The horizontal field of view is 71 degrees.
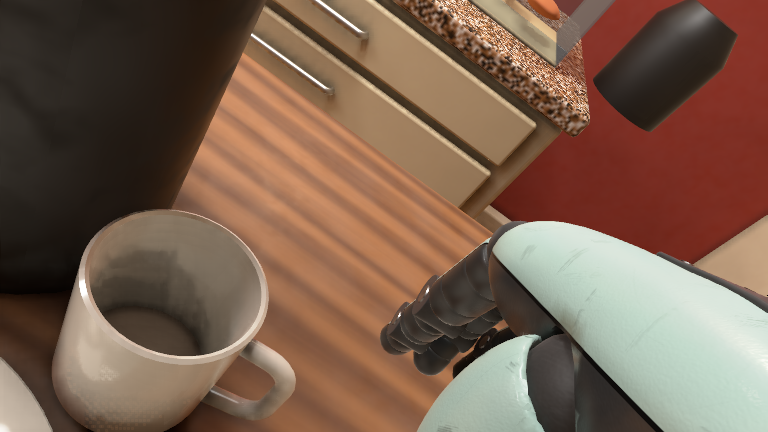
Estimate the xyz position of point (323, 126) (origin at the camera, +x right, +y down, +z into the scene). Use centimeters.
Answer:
(-6.7, -10.0, 59.5)

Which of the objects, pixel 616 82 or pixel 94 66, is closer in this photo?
pixel 94 66

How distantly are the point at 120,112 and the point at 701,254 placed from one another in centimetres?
247.4

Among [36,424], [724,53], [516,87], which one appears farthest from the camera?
[724,53]

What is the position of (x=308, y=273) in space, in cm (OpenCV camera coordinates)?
(-6.2, 4.8, 44.3)

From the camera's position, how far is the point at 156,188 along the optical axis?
1.002 feet

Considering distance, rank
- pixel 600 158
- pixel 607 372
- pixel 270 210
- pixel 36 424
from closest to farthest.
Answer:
pixel 607 372 < pixel 36 424 < pixel 270 210 < pixel 600 158

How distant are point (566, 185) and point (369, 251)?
6.253 ft

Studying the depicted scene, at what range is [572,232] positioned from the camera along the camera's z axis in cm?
11.3

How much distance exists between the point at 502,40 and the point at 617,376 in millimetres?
1038

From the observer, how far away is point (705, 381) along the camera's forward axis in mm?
61

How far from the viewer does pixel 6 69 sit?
208 mm

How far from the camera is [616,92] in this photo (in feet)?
3.77

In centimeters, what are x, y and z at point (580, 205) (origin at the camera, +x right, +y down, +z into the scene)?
(83.2, -4.4, 226.6)

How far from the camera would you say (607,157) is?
83.64 inches

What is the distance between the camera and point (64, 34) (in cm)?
20.2

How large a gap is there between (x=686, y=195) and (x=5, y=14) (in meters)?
2.35

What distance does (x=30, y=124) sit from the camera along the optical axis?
22.8 cm

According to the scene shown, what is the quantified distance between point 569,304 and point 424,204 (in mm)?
515

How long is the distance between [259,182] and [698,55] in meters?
0.97

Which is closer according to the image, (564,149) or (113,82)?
(113,82)

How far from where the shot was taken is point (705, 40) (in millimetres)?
1045

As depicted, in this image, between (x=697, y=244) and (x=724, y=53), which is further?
(x=697, y=244)
